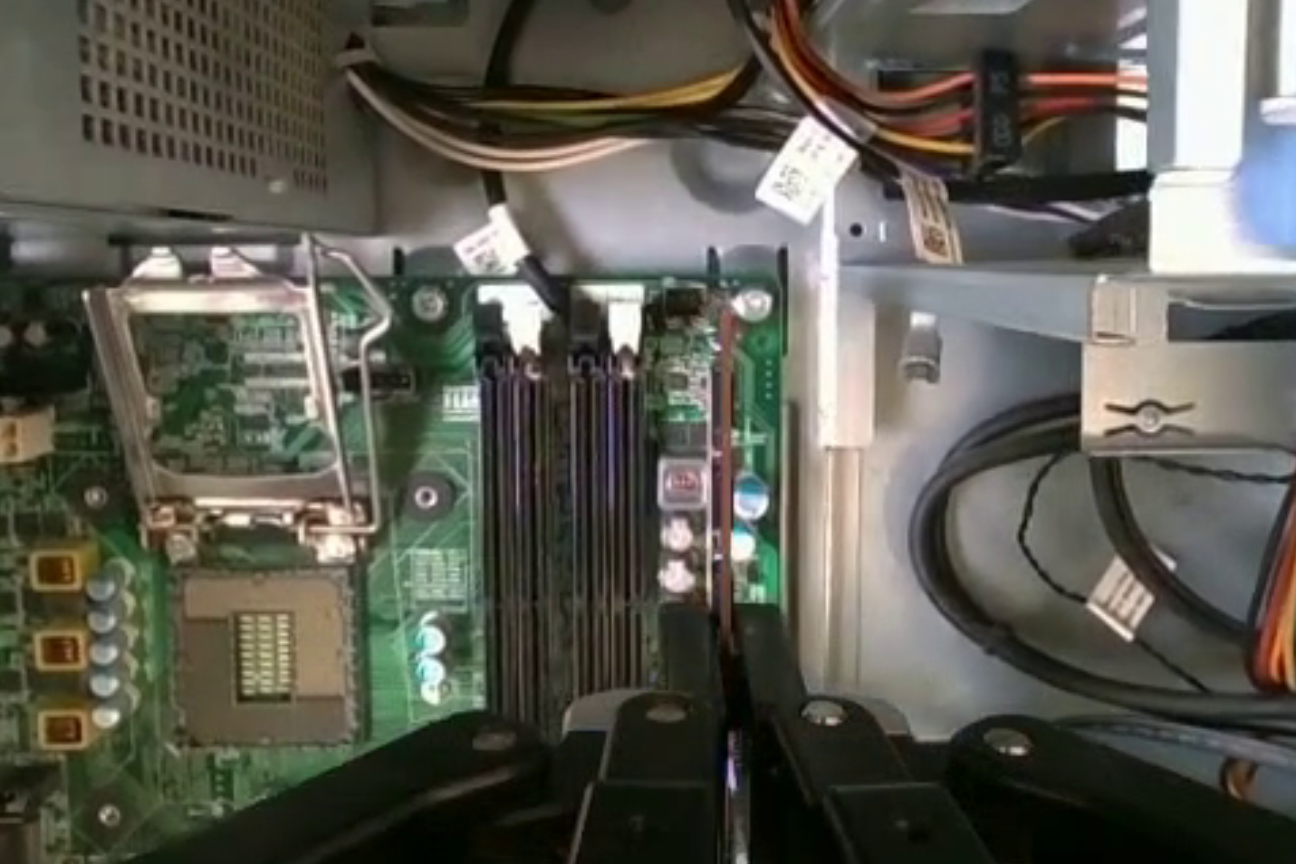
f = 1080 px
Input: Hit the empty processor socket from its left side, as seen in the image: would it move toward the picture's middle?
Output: yes
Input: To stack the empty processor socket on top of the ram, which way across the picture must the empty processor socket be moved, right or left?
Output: right
